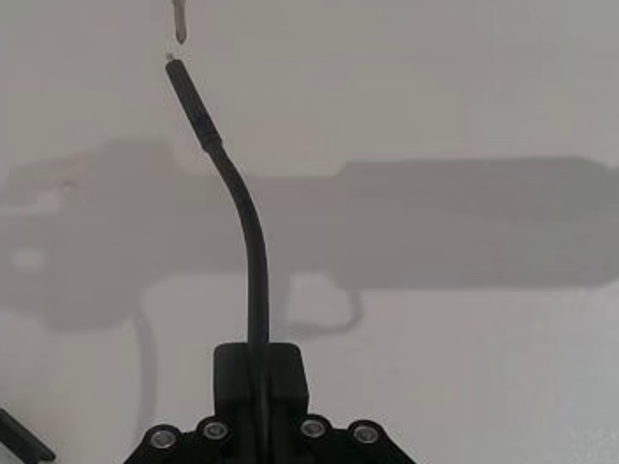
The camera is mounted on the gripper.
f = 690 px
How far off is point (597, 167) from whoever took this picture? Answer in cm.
30.4 cm
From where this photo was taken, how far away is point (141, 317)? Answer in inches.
10.2 in
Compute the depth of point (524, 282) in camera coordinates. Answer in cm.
26.7 cm
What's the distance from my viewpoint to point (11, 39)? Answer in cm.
38.9 cm
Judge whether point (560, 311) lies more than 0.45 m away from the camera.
No
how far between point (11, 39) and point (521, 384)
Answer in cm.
32.7 cm
